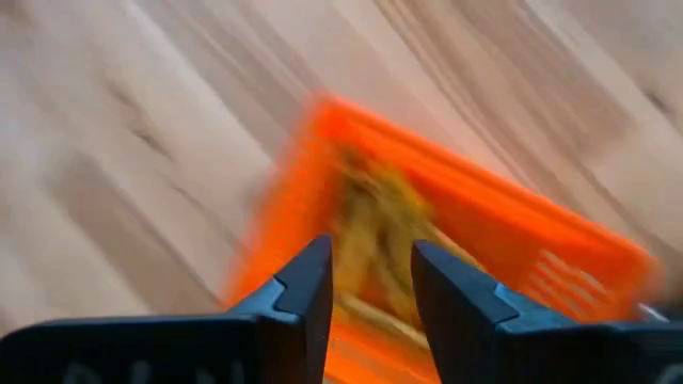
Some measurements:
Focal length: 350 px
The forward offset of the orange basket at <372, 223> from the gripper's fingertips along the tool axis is seventy-four millimetres.
